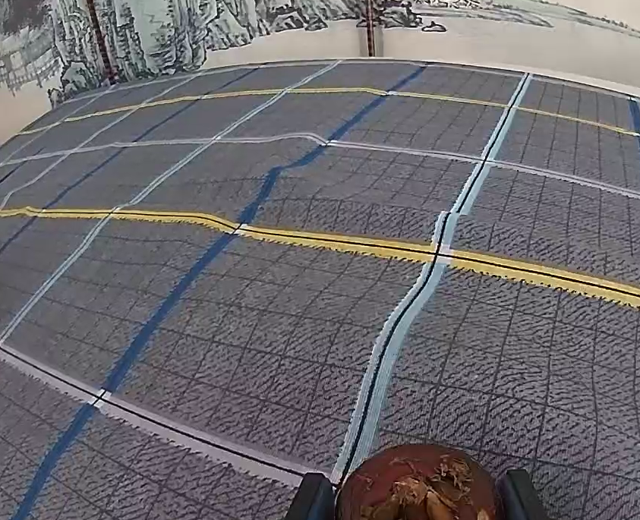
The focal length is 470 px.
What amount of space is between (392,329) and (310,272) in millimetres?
50

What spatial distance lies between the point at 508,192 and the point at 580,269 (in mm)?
69

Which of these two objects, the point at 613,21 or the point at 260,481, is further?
the point at 613,21

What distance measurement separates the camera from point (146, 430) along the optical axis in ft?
0.492

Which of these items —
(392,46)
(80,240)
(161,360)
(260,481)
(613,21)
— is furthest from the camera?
(392,46)

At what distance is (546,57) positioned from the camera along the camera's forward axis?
533mm

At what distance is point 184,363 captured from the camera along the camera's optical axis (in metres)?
0.172

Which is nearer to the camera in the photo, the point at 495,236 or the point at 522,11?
the point at 495,236

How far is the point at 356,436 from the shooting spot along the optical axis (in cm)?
13.5

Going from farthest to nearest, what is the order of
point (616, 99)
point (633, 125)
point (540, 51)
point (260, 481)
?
point (540, 51) → point (616, 99) → point (633, 125) → point (260, 481)

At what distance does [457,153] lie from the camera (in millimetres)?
278

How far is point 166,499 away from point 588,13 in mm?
649

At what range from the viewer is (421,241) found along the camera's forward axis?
20.7 centimetres

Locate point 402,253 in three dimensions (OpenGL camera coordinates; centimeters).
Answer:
(3.6, 0.3, -20.3)

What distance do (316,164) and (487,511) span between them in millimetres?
232

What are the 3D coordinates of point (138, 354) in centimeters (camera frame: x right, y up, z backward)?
(-7.6, -3.5, -18.1)

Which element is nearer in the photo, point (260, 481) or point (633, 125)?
point (260, 481)

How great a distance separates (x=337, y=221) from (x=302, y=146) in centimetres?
10.4

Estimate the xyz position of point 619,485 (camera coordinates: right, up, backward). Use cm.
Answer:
(8.5, -6.2, -10.2)

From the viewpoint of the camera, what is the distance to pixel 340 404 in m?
0.145

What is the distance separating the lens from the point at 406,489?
9.5 cm

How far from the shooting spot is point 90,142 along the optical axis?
45.5cm

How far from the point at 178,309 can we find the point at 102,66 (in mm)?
805
